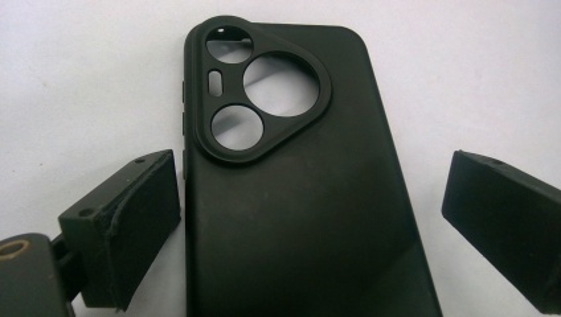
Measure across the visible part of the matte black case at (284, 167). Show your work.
Real span ≈ 7.5 cm
Opposite edges: (185, 167), (398, 167)
Apparent span = 398 − 185 = 213 px
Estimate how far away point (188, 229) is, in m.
0.083
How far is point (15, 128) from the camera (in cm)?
9.9
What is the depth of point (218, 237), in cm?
8.9
